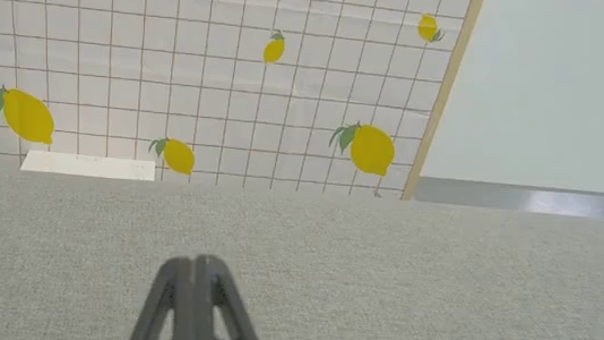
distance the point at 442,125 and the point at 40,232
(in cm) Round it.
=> 101 cm.
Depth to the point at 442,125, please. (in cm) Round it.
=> 123 cm.
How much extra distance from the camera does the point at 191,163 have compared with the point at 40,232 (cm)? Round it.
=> 64 cm.
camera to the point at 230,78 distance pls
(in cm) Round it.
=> 92 cm.
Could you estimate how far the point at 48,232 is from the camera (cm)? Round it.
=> 33 cm.
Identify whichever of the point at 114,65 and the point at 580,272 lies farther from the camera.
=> The point at 114,65.
